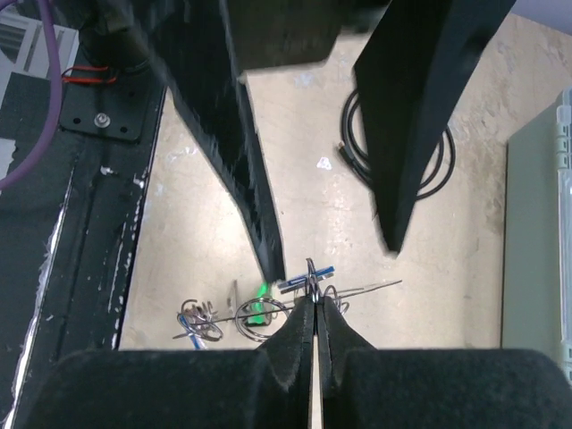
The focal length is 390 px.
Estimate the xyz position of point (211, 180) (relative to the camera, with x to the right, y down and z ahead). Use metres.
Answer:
(-0.075, -0.035, 0.408)

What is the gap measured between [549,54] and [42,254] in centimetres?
75.9

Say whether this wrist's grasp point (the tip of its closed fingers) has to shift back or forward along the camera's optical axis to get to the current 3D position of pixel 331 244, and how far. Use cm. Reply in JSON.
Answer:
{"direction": "forward", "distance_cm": 27.3}

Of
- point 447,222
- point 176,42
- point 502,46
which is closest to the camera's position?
point 176,42

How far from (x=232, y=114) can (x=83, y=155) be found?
331 millimetres

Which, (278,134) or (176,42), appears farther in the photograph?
(278,134)

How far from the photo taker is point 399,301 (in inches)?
16.62

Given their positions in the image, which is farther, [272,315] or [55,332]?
[272,315]

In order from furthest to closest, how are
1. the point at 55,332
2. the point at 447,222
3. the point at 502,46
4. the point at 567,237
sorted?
1. the point at 502,46
2. the point at 447,222
3. the point at 567,237
4. the point at 55,332

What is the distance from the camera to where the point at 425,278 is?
0.44 m

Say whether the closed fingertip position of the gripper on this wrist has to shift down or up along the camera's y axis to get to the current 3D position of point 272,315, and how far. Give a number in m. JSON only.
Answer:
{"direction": "down", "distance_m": 0.071}

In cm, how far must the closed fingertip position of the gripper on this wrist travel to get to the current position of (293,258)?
25.9

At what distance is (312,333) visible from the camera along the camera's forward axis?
0.316ft

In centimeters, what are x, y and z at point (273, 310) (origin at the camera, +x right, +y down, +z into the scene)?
(-1.1, 9.5, 38.5)

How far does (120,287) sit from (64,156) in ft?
0.43

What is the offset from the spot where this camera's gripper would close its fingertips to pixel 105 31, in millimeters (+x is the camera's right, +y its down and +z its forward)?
(-152, -171, 169)

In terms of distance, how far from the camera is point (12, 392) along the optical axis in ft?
1.03

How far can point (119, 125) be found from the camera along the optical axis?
1.277 ft

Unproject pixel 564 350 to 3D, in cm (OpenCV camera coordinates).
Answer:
(25.6, 12.6, 33.1)

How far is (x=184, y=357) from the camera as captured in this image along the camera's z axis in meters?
0.04

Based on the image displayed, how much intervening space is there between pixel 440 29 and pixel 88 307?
0.35 m

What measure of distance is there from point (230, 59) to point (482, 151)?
51.3cm

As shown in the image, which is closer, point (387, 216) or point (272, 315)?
point (387, 216)

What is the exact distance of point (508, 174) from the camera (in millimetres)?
503

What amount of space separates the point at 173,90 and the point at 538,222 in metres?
0.46

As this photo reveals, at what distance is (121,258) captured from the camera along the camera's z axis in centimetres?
36.5

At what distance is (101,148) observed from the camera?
1.261ft
